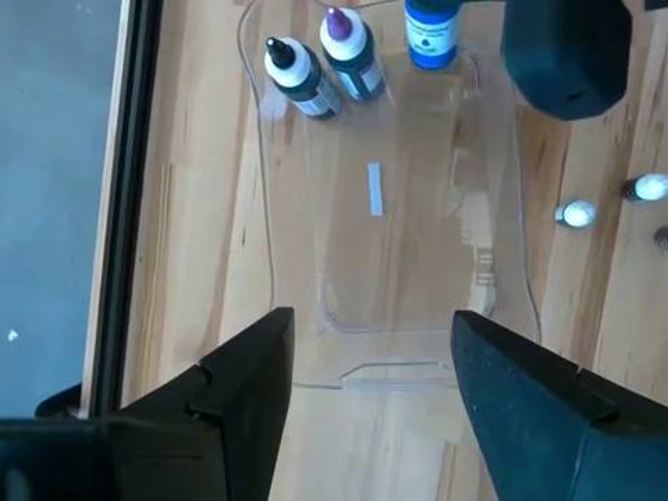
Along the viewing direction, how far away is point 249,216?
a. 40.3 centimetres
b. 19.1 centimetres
a. 40.3 centimetres
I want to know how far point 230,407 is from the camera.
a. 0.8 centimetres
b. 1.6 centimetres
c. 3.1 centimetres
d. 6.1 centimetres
d. 6.1 centimetres
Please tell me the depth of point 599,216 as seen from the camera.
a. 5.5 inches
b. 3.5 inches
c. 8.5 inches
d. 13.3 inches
d. 13.3 inches
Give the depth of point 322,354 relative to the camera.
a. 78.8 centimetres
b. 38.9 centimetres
b. 38.9 centimetres
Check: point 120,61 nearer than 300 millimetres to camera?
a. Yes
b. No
b. No
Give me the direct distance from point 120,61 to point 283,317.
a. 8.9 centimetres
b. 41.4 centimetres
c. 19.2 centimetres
b. 41.4 centimetres
